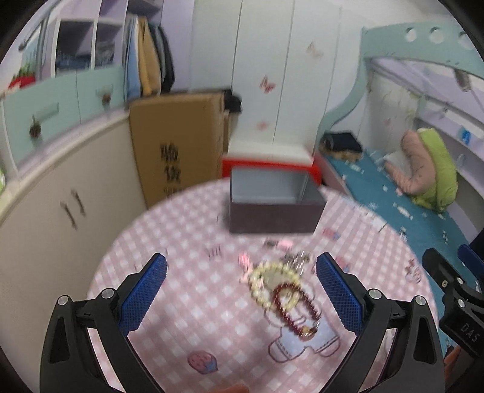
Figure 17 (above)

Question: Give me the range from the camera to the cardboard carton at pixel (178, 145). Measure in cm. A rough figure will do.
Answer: 84 cm, roughly.

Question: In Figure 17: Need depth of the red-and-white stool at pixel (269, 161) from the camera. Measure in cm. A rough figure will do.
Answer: 131 cm, roughly.

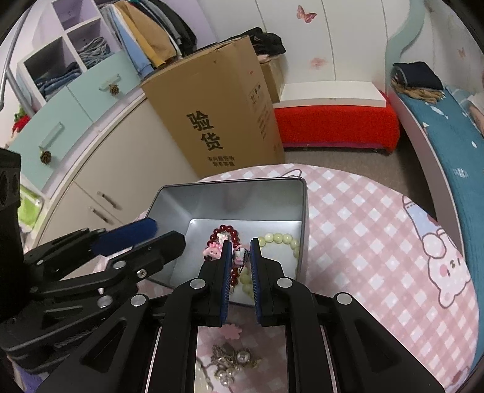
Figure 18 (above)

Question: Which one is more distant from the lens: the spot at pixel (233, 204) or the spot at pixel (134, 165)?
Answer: Farther: the spot at pixel (134, 165)

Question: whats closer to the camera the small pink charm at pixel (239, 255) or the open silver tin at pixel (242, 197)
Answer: The small pink charm is nearer.

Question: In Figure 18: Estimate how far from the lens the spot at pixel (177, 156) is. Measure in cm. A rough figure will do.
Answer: 98 cm, roughly.

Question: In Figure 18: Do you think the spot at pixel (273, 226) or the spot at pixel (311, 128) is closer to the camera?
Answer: Closer: the spot at pixel (273, 226)

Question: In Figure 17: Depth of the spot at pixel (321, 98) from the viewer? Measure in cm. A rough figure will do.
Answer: I'd estimate 129 cm.

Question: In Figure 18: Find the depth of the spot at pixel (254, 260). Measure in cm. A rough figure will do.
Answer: About 10 cm from the camera.

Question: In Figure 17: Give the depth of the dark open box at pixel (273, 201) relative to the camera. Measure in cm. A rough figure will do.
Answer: Around 25 cm.

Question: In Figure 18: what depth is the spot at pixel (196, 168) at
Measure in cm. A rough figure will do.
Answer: That's 109 cm.

